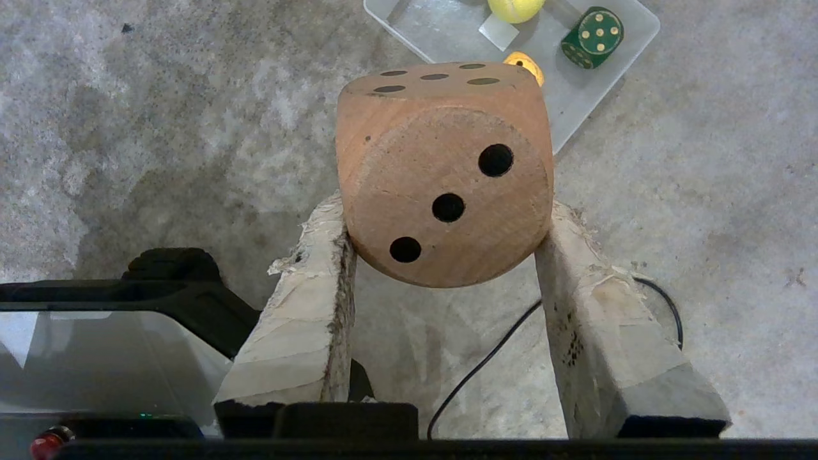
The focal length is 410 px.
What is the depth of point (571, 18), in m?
0.488
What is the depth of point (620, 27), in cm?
44.1
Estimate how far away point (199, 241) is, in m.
0.575
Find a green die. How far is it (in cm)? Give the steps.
Pixel: (592, 40)
Edges: (576, 23), (611, 53)
Span in pixels = sqrt((611 - 576)^2 + (53 - 23)^2) = 46 px
Real span: about 5.0 cm
Distance from the camera = focal length * real span / span in pixels = 410 * 5.0 / 46 = 44.6 cm
